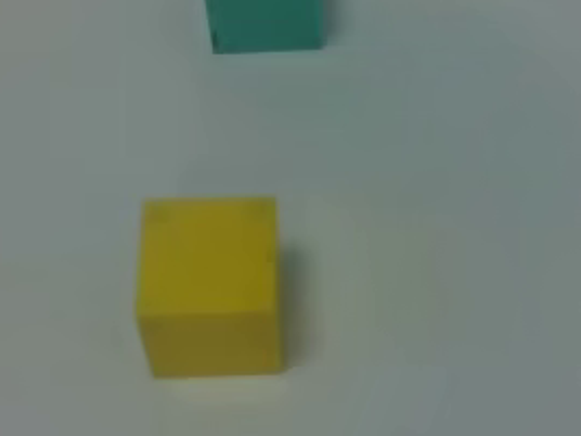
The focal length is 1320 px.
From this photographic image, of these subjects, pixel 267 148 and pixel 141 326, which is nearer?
pixel 141 326

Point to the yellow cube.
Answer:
(209, 283)

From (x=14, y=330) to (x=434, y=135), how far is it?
15.2 cm

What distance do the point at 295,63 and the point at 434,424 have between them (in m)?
0.15

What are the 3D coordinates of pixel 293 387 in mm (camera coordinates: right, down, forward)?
(1, 50, 390)

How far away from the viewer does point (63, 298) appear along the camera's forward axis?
412 mm

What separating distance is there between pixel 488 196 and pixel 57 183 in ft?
0.47

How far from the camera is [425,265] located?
0.41 metres

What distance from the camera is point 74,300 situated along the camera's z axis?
1.348 ft

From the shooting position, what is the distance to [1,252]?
0.42 m

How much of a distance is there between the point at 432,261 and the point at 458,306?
18mm

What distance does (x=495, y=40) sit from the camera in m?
0.47

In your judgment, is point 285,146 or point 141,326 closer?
point 141,326

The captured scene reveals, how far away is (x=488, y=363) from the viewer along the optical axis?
1.287 ft

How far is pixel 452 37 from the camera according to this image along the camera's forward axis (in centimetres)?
47.2

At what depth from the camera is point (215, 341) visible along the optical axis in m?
0.37

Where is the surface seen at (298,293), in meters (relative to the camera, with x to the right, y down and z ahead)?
(0.002, 0.024, 0.409)

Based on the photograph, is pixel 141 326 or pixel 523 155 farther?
pixel 523 155
